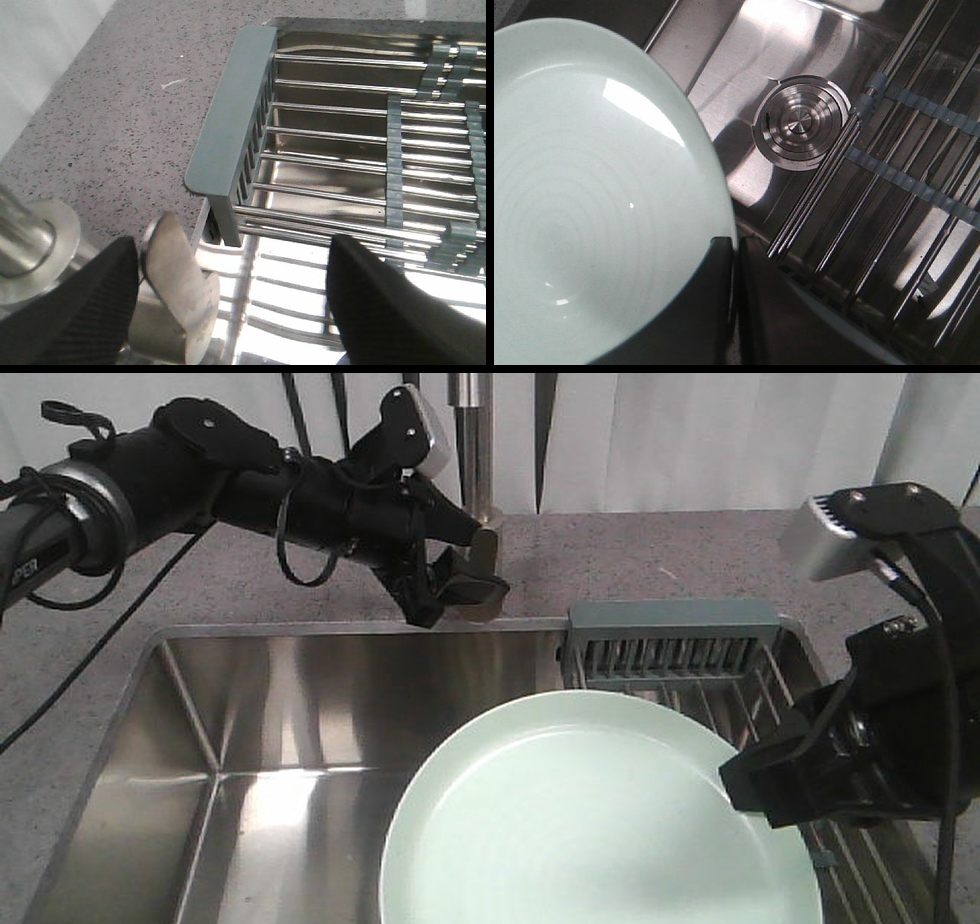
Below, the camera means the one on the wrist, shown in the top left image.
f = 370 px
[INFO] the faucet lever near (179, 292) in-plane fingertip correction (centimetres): left 1.9 and down 1.9
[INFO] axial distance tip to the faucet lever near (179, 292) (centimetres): 0.6
